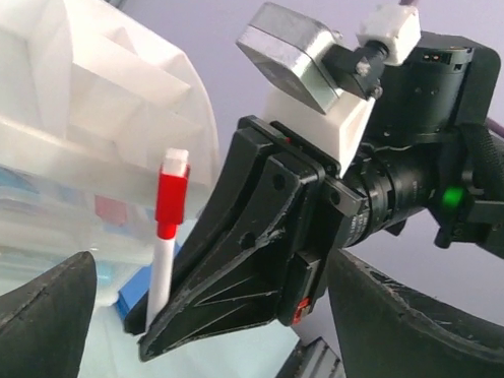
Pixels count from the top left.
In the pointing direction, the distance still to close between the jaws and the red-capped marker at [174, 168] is 42 millimetres.
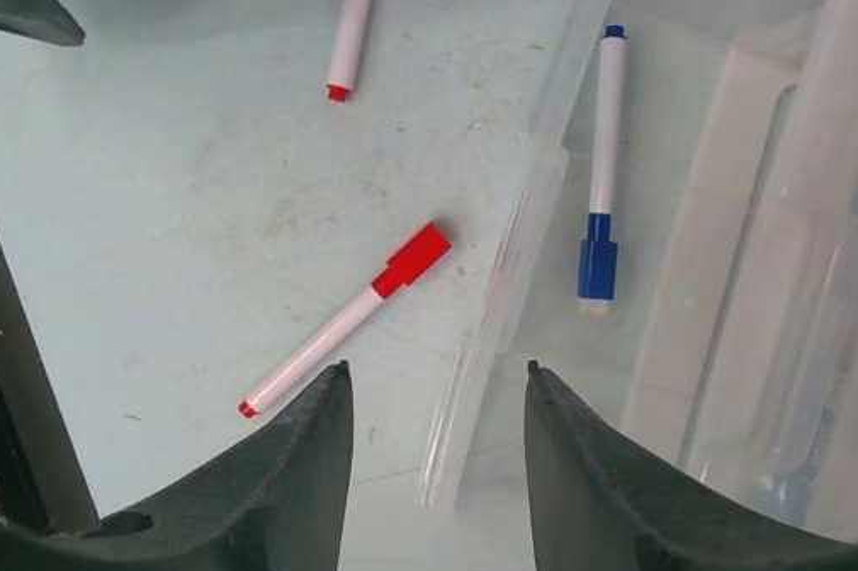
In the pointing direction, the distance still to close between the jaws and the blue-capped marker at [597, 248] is 112 millimetres.
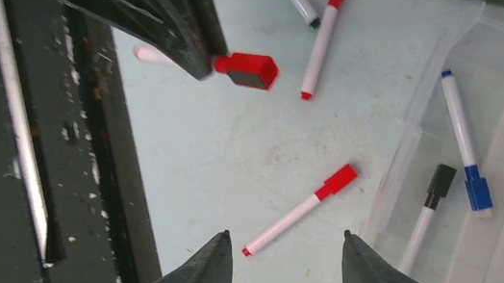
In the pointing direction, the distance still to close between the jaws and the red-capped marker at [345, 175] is 126 millimetres.
